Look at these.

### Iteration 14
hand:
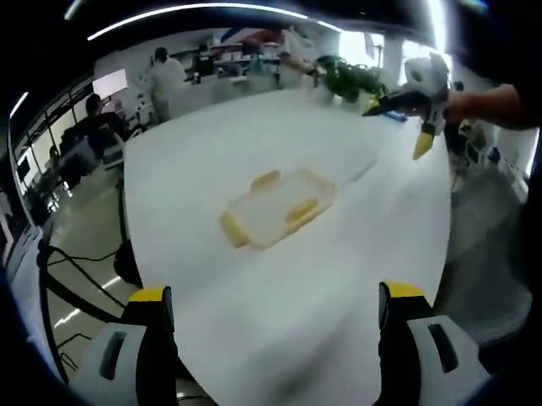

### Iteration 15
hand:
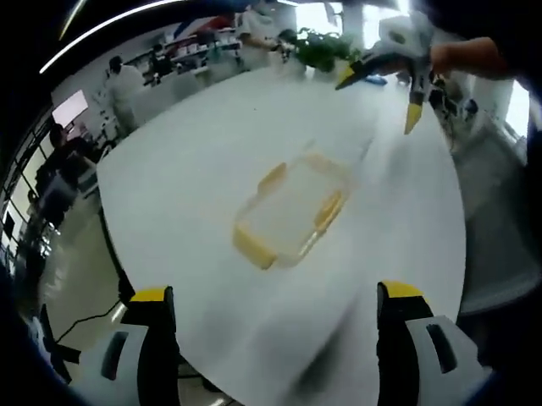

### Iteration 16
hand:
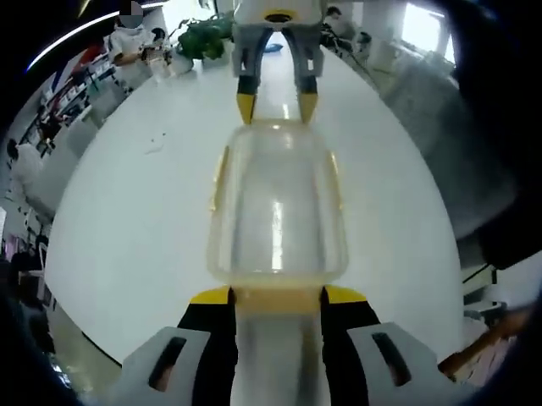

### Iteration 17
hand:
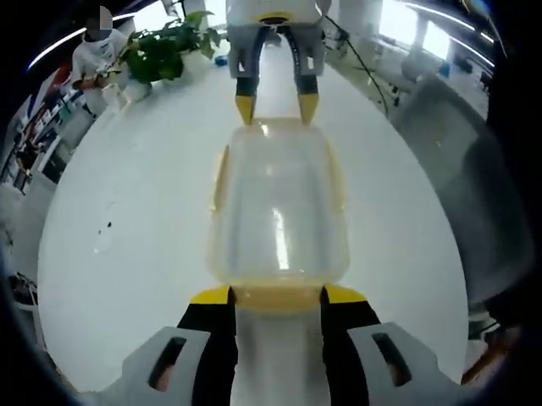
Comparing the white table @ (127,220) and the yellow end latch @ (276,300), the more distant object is the white table.
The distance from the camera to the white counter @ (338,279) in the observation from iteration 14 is 20.9 centimeters.
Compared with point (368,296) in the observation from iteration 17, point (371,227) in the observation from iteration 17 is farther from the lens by 4.2 centimeters.
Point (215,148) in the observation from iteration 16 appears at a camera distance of 30.9 centimeters.
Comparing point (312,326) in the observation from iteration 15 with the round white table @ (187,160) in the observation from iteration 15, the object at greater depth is the round white table @ (187,160) in the observation from iteration 15.
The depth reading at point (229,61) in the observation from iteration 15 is 208.8 centimeters.
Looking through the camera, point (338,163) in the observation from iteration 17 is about 25.6 centimeters away.
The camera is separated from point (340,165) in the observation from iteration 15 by 30.0 centimeters.
